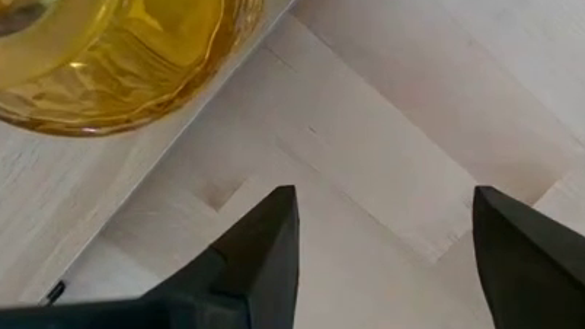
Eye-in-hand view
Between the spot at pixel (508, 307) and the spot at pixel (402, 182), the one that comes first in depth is the spot at pixel (508, 307).
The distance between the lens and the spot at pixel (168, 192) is 239 mm.
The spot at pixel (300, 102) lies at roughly 219 mm from the camera.
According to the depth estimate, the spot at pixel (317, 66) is 213 mm from the camera.
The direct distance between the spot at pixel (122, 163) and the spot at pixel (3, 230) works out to 57 mm.
